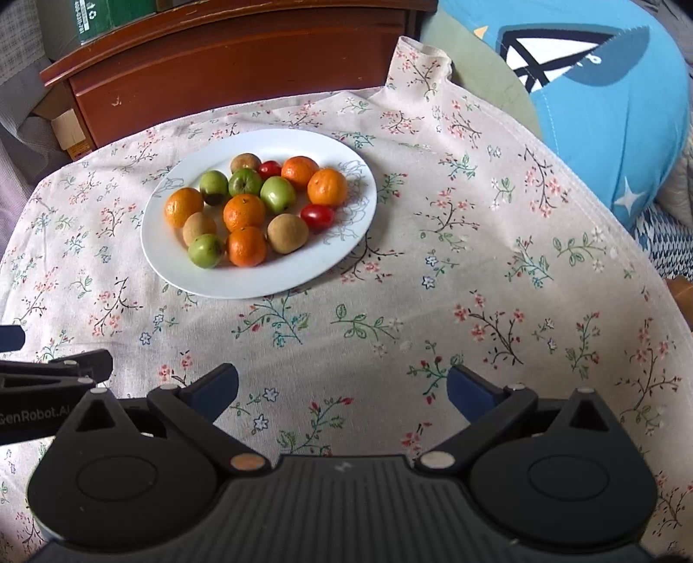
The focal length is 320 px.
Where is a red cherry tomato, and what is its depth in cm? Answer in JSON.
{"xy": [318, 218], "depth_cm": 23.2}
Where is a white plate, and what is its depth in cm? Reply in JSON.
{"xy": [164, 249], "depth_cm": 22.4}
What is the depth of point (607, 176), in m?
0.140
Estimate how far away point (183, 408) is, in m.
0.073
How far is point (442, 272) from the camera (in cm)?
22.2
